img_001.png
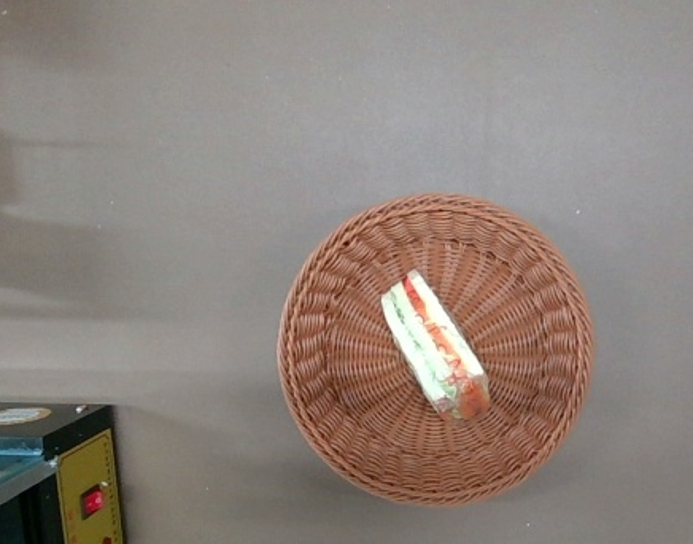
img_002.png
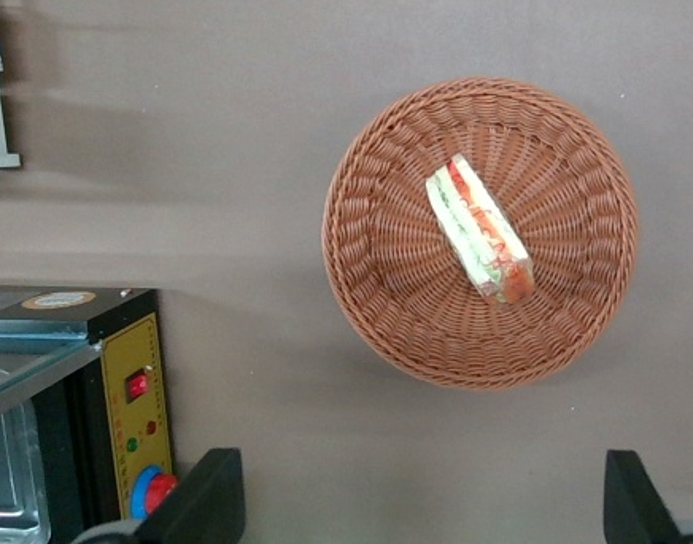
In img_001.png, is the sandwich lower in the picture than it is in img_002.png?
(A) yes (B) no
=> (A) yes
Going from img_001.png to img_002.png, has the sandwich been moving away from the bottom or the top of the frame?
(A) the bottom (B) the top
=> (A) the bottom
